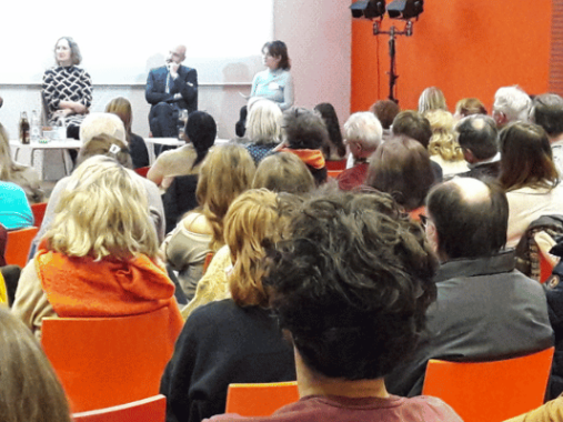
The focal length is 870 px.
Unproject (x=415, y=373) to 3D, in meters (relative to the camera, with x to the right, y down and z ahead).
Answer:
(0.36, 0.43, 2.32)

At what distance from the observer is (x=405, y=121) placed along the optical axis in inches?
208

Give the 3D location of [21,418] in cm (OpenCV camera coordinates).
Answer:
(-32, 26, 108)

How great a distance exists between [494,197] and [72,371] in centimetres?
133

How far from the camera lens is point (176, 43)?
10922mm

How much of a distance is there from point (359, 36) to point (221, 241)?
8756mm

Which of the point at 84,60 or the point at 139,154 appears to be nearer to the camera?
the point at 139,154

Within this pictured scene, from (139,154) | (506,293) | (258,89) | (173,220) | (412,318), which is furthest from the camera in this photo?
(258,89)

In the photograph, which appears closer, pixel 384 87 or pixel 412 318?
pixel 412 318

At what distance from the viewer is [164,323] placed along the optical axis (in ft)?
9.18

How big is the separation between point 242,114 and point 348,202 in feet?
27.7

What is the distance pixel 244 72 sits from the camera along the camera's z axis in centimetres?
1107

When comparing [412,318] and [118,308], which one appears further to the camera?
[118,308]

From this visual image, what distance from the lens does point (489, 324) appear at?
91.4 inches

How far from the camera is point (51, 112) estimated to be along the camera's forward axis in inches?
358

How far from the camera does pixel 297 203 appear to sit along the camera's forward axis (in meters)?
1.70

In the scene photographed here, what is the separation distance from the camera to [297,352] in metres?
1.38

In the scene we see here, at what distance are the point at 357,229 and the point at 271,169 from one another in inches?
81.7

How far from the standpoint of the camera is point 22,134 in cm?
763

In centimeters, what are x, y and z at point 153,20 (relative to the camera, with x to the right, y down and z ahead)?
(-159, -238, 1084)

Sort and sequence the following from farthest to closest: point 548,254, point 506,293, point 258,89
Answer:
point 258,89 > point 548,254 > point 506,293

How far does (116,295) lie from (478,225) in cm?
114

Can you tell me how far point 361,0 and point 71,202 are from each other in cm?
848
